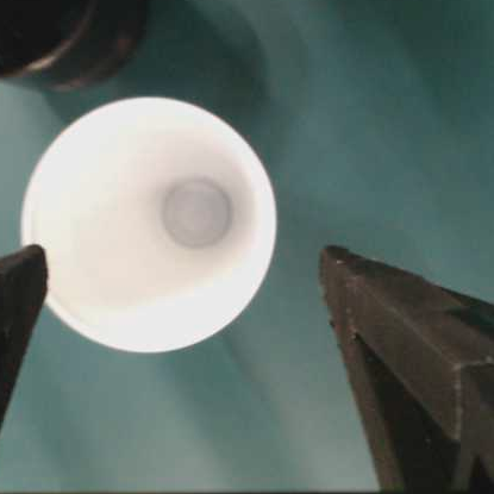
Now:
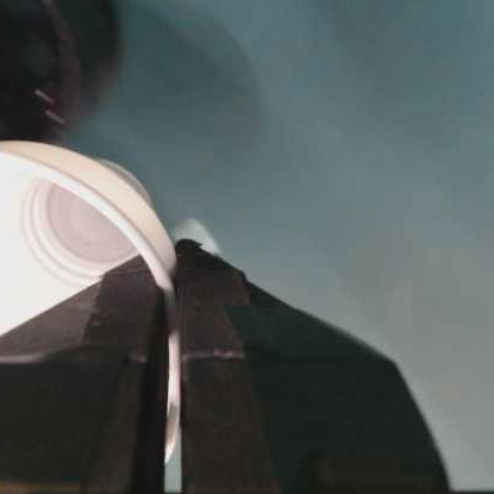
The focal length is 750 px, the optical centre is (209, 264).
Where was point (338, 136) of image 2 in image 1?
[329, 107]
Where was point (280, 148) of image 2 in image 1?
[269, 114]
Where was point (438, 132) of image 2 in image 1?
[430, 113]
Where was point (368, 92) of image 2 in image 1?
[363, 64]
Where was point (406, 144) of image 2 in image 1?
[396, 122]
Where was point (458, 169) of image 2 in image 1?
[448, 153]
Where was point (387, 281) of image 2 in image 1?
hidden
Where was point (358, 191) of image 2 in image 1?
[344, 167]
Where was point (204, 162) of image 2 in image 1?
hidden
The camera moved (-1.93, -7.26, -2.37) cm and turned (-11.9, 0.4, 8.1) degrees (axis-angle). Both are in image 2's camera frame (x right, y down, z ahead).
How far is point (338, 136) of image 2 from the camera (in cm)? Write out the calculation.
In image 1: (329, 107)
Lens distortion: small
With the camera's turn undone = (329, 107) rotated by (11.9, -0.4, -8.1) degrees = (296, -81)
Shift in y = -81 - 136 = -217 px
Pixels from centre = -81 - 264 = -345 px
Depth = (focal length · move down - pixels from centre · move ahead) / shift = (750 · (-7.26) - (-345) · (-2.37)) / (-217) = (-5445 - 817.65) / (-217) = -6262.65 / (-217) = 28.9 cm
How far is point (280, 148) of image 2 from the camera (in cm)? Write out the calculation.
In image 1: (269, 114)
Lens distortion: small
With the camera's turn undone = (269, 114) rotated by (11.9, -0.4, -8.1) degrees = (233, -64)
Shift in y = -64 - 148 = -212 px
Pixels from centre = -64 - 264 = -328 px
Depth = (focal length · move down - pixels from centre · move ahead) / shift = (750 · (-7.26) - (-328) · (-2.37)) / (-212) = (-5445 - 777.36) / (-212) = -6222.36 / (-212) = 29.4 cm
